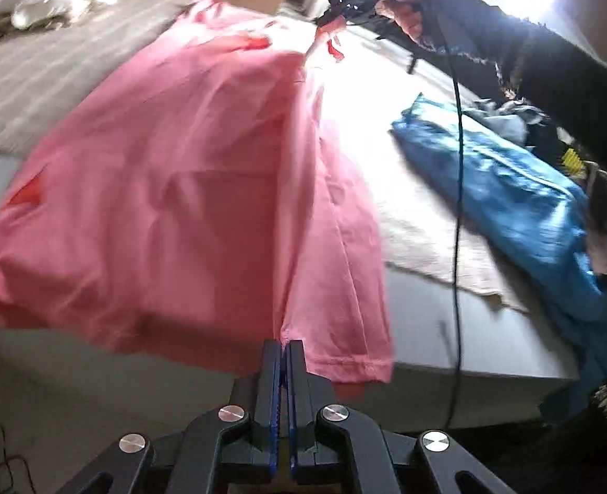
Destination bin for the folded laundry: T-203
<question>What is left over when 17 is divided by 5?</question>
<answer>2</answer>
<question>From the camera's point of view, which is nearer: the pink T-shirt near (184, 183) or the blue garment near (523, 208)? Use a full sentence.</question>
<answer>Between the pink T-shirt near (184, 183) and the blue garment near (523, 208), the one more in the foreground is the pink T-shirt.</answer>
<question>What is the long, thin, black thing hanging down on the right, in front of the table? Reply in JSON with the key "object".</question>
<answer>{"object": "cable"}</answer>
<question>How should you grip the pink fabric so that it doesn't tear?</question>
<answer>Gently, without yanking it</answer>
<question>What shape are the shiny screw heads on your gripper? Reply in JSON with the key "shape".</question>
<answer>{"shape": "round"}</answer>
<question>Depth estimate for pixel (325, 257), please. (in millimetres) Use a full sentence.</question>
<answer>Pixel (325, 257) lies at roughly 193 mm from the camera.</answer>
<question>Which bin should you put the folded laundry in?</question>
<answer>T-203</answer>
